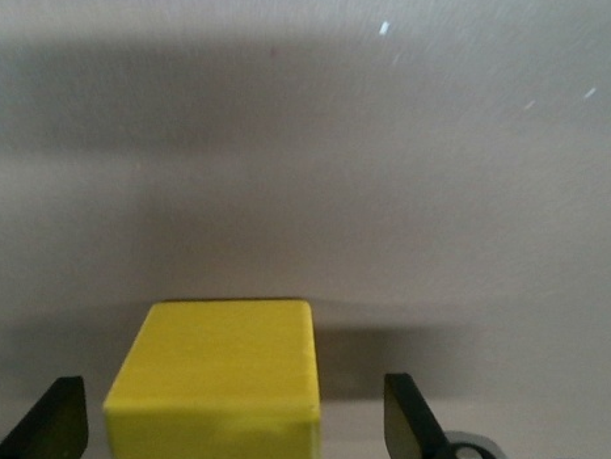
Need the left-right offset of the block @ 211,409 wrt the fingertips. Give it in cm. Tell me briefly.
Close to 0.3 centimeters left.
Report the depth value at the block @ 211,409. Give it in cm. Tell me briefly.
Somewhere near 11.7 centimeters.
